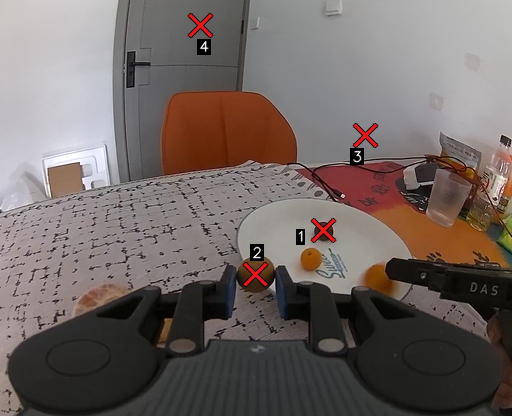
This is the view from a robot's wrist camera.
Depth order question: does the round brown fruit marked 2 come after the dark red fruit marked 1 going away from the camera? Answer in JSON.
{"value": false}
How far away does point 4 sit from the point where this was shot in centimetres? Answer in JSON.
{"value_cm": 131.8}
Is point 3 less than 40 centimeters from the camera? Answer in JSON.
{"value": false}
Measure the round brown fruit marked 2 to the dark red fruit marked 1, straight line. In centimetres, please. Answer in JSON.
{"value_cm": 20.3}
